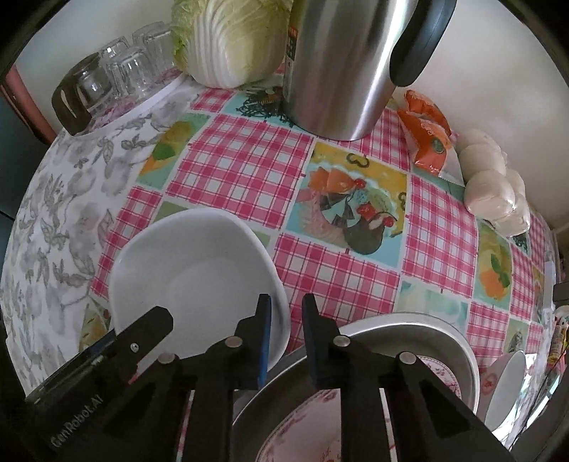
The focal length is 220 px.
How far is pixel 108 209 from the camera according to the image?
0.179 m

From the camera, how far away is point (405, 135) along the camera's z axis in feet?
0.736

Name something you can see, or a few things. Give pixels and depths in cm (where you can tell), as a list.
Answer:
- orange packet [427, 135]: 19.0 cm
- floral plate [309, 423]: 11.3 cm
- cabbage [231, 43]
- metal basin [420, 322]: 12.1 cm
- steel jug [341, 64]: 13.7 cm
- white plate [507, 384]

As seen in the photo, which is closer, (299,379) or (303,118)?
(299,379)

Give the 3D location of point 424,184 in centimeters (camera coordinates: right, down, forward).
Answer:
(16.7, -7.1, 21.4)

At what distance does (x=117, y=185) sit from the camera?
18.8cm

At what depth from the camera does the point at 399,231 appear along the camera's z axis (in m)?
0.195

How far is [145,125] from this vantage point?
21.3cm

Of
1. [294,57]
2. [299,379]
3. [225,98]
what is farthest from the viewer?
[225,98]

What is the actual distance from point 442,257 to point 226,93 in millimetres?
333

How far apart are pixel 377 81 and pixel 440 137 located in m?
0.111

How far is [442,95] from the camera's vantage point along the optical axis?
236 millimetres

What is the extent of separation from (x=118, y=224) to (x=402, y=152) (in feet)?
1.099

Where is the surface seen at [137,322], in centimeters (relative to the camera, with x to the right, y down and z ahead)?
(-8.0, 4.3, 9.5)

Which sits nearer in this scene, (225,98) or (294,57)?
(294,57)

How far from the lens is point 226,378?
59 millimetres

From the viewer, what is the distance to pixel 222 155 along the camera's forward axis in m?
0.201

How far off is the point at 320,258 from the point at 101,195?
0.251 m
